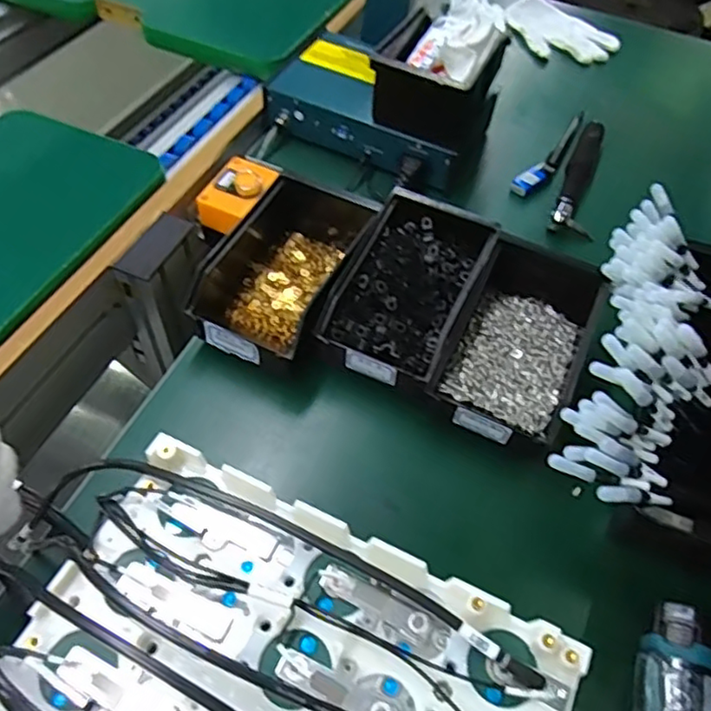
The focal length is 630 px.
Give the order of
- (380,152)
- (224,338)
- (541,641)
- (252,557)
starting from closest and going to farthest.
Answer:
(541,641) < (252,557) < (224,338) < (380,152)

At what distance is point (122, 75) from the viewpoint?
2.21 meters

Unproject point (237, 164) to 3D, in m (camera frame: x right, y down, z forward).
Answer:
(-0.120, -0.194, 0.636)

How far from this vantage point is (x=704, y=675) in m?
0.39

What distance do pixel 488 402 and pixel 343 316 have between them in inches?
5.49

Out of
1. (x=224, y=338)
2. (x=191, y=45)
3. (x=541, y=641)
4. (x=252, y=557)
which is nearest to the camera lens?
(x=541, y=641)

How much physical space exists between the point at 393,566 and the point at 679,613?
0.24m

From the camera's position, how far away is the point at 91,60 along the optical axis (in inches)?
84.11

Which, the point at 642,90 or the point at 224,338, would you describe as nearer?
the point at 224,338

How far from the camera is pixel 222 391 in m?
0.53

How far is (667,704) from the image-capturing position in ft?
1.27

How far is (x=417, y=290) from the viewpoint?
547mm

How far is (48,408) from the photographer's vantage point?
56.8 centimetres

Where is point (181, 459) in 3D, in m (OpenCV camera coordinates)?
(-0.092, 0.055, 0.332)

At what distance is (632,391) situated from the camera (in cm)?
40.0

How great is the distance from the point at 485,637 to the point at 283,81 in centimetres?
63.0

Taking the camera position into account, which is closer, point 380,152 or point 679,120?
point 380,152

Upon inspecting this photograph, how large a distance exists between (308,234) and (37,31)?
598 mm

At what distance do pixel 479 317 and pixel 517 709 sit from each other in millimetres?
331

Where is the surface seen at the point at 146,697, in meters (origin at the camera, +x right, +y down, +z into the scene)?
(-0.091, 0.149, 0.274)

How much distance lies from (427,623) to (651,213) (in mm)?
384

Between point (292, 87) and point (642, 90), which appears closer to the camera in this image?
point (292, 87)

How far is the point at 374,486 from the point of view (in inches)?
20.24
